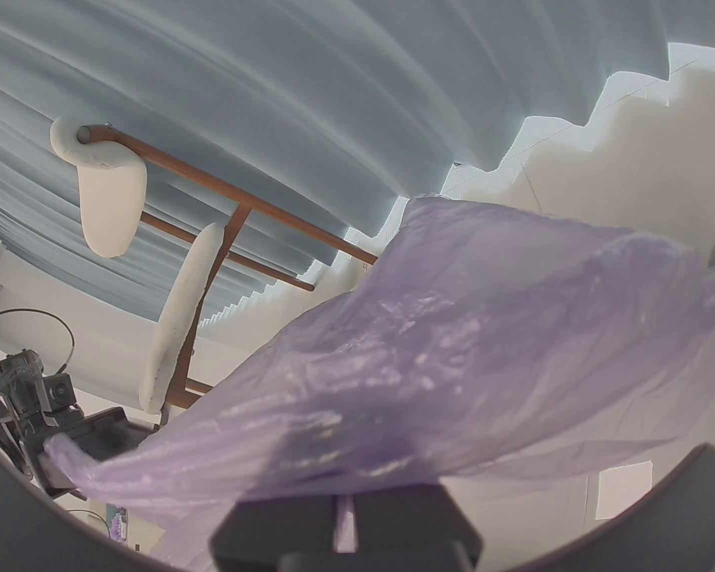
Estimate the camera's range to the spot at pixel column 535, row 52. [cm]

Depth: 26 centimetres.

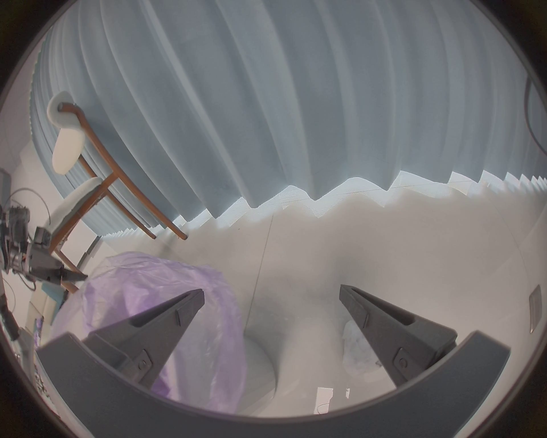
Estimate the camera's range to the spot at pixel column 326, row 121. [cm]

Depth: 31 centimetres.

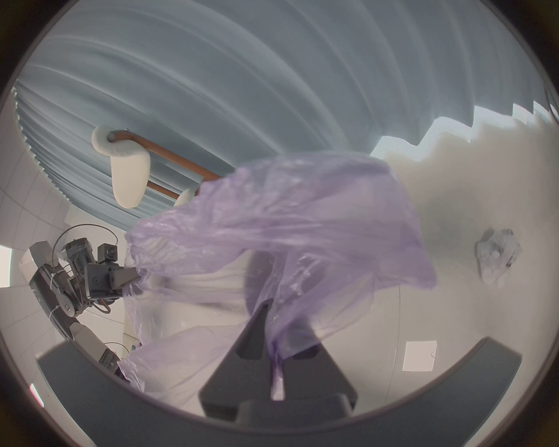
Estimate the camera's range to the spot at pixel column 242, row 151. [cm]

Depth: 54 centimetres.

